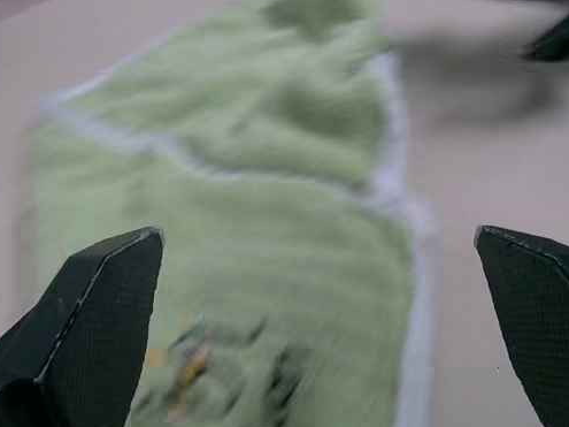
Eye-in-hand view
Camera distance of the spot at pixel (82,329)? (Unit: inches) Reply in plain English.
The spot at pixel (82,329) lies at roughly 2.5 in from the camera.
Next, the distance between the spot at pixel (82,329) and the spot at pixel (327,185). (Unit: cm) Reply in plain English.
A straight line from the spot at pixel (82,329) to the spot at pixel (327,185) would be 15.6 cm long.
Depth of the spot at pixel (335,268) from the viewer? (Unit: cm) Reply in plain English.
The camera sees the spot at pixel (335,268) at a depth of 17.7 cm.
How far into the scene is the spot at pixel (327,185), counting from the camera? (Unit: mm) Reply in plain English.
Along the camera's viewing axis, the spot at pixel (327,185) is 210 mm out.
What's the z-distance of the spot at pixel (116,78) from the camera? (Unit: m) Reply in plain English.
The spot at pixel (116,78) has a depth from the camera of 0.299 m.
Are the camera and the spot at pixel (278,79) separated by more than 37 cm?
No.
